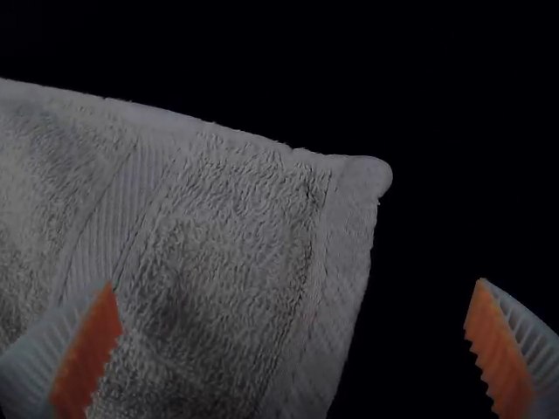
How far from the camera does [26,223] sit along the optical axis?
13.6 cm

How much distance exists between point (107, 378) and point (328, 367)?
62 millimetres

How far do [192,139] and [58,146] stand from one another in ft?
0.156

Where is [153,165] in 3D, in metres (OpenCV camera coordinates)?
(-0.040, -0.016, 0.142)

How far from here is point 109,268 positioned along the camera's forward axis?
0.131 m

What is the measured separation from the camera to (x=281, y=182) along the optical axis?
0.441 feet

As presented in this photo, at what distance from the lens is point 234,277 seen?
129 mm

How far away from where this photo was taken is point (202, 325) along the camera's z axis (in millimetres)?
126

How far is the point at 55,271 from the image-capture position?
13.2 centimetres

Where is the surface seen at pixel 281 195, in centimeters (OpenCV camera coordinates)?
(-0.1, -0.6, 13.3)

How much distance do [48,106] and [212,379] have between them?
11.5cm

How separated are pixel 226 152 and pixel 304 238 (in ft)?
0.117

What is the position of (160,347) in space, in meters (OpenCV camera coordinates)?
(-0.034, 0.035, 0.124)

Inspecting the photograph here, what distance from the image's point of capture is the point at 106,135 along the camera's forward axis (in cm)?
14.9

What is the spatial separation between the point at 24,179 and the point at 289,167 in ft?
0.288

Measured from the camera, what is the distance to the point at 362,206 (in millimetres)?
126

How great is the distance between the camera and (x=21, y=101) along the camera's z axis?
0.159 meters
